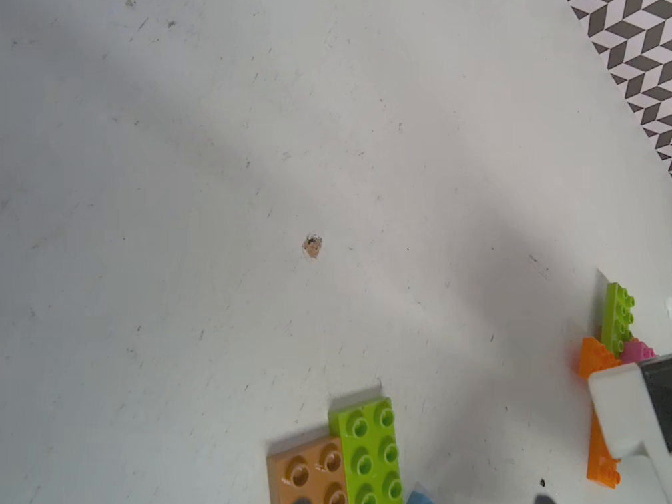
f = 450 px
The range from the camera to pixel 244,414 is 0.20 metres.
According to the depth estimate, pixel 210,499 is 0.19 metres from the camera.
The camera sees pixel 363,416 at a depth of 0.22 metres.
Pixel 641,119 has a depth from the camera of 0.53 metres.
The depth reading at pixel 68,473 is 0.16 metres.
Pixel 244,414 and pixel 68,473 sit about 0.06 metres from each other.
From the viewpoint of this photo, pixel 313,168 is 0.24 metres away.
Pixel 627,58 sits 0.48 metres from the camera.
